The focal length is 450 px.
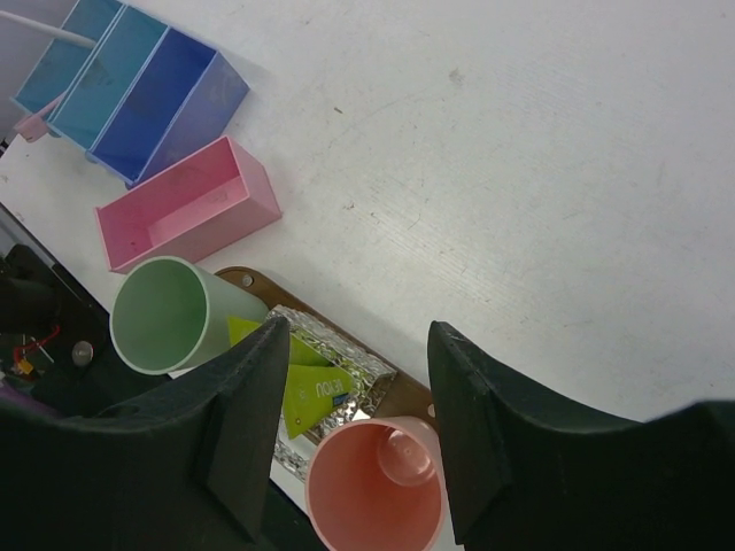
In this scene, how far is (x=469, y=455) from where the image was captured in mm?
91

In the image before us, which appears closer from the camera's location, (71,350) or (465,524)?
(465,524)

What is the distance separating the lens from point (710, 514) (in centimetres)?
3.4

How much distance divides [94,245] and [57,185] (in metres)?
0.110

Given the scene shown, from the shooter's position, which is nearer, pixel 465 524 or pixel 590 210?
pixel 465 524

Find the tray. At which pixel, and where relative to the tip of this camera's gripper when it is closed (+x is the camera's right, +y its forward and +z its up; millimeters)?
(247, 279), offset (-116, 310, 13)

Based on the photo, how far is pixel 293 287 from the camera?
474mm

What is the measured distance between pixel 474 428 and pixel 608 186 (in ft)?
1.303

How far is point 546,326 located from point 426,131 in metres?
0.226

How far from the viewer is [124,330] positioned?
0.348m

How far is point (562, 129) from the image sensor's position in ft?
1.412

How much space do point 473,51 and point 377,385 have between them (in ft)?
1.162

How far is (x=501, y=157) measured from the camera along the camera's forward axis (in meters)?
0.441

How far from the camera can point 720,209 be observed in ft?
1.261

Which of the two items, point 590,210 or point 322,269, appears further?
point 322,269

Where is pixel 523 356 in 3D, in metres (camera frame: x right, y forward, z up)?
(0.142, 0.406, -0.074)

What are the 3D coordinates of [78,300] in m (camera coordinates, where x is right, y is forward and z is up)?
(-0.344, 0.539, -0.032)

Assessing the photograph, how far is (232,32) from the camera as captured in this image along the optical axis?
0.552 meters
